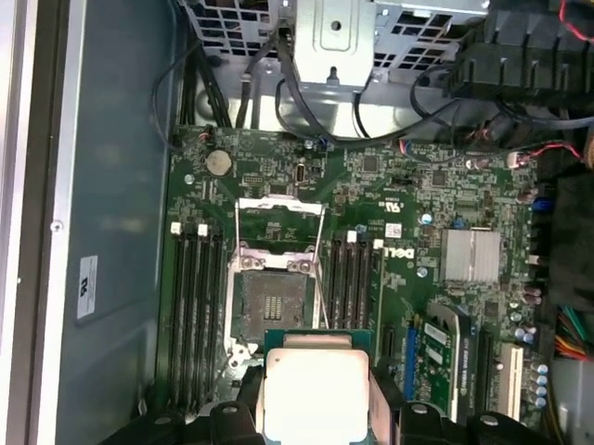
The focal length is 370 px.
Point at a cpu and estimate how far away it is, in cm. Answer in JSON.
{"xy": [311, 394], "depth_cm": 15.0}
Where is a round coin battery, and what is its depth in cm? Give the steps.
Location: (218, 164)
Edges: (209, 153), (227, 171)
Span in the image = √((227 − 209)² + (171 − 153)²) = 25 px
True span ≈ 2.0 cm
Distance from the camera = focal length × true span / span in the image = 370 × 2.0 / 25 = 29.6 cm
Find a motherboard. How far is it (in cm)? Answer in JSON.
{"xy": [418, 213], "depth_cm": 30.5}
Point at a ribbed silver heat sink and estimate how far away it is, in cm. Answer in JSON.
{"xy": [472, 255], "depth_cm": 29.7}
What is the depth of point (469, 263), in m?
0.295
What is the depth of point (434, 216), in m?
0.306
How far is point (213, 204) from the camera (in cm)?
29.9
